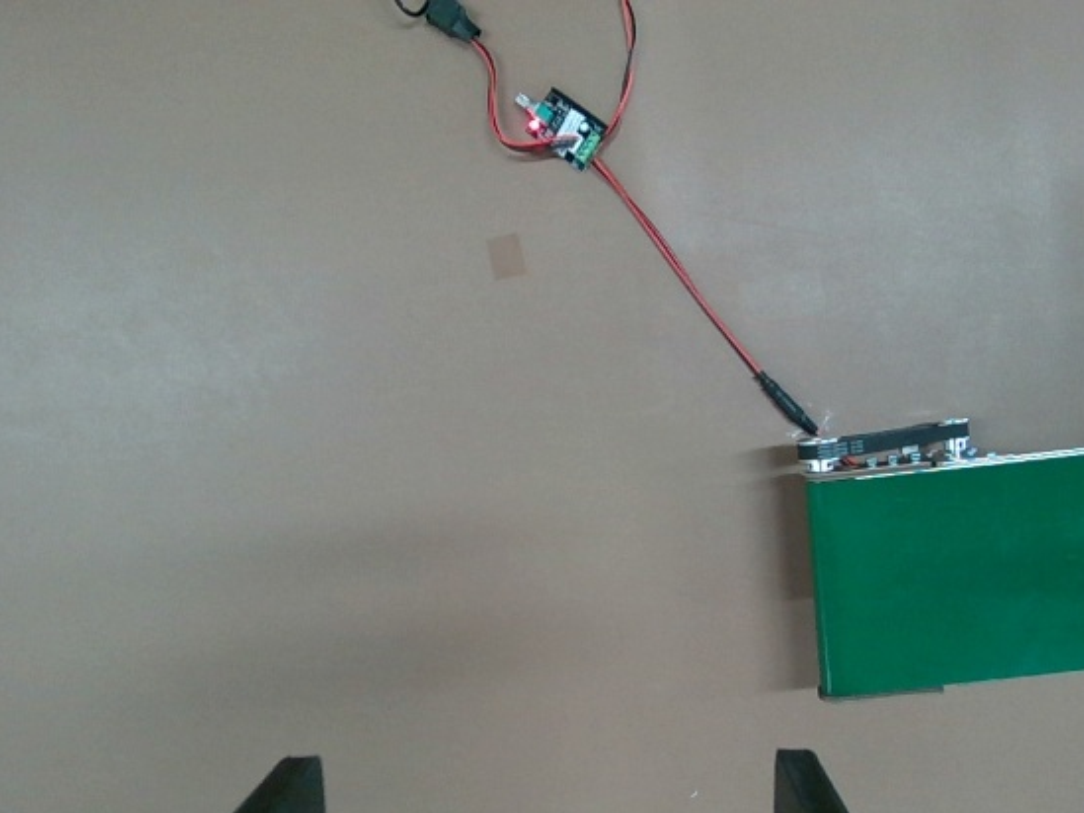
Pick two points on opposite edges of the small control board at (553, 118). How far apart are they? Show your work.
True span ≈ 6.6 cm
Endpoints: (523, 95), (597, 151)
Apparent span = sqrt((597 - 523)^2 + (151 - 95)^2) = 93 px
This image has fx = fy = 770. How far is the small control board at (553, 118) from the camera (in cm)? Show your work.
Distance = focal length * true span / apparent span = 770 * 6.6 / 93 = 54.6 cm
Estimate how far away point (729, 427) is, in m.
0.563
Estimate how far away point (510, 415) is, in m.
0.567
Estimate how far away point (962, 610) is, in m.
0.505
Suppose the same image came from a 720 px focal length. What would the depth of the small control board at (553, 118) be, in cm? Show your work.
Distance = focal length * true span / apparent span = 720 * 6.6 / 93 = 51.1 cm
